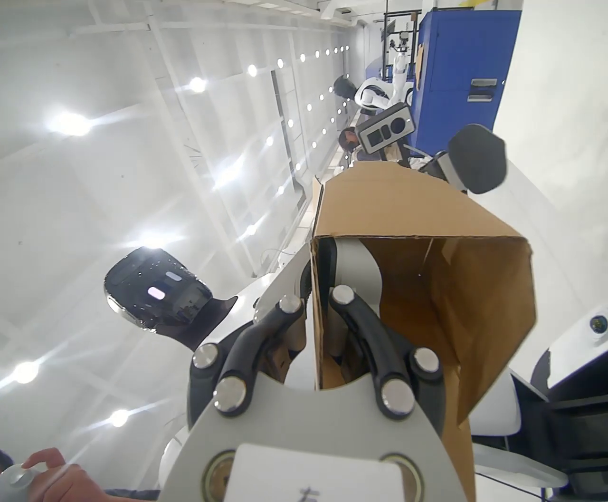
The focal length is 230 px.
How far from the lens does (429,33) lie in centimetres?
93.8

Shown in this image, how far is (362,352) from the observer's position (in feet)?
0.23

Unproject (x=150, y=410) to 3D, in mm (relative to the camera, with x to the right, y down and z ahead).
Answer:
(-2409, 2499, 3158)

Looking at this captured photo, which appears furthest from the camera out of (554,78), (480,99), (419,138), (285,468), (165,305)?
(419,138)

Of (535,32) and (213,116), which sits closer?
(535,32)

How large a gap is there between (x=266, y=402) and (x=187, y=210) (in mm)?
4374

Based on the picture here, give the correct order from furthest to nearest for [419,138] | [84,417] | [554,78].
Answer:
1. [84,417]
2. [419,138]
3. [554,78]

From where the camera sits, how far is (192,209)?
3.90 m

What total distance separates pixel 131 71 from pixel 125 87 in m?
0.27

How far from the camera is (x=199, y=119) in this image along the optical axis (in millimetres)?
3847

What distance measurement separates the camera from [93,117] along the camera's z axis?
274.1 centimetres

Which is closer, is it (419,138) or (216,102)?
(419,138)

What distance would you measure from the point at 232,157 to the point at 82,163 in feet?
7.66

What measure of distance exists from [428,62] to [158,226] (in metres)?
3.88

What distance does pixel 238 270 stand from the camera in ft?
15.57

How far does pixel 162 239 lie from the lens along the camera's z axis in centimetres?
353.5

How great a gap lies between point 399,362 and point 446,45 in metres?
1.35

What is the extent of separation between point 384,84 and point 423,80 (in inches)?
43.55

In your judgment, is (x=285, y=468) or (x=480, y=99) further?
(x=480, y=99)

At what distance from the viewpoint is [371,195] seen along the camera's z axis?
0.399ft

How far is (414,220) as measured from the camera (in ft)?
0.31

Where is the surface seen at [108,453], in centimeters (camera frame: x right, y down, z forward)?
(-275.7, 283.3, 266.3)

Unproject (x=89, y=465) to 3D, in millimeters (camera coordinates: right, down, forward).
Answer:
(-2933, 2910, 2494)
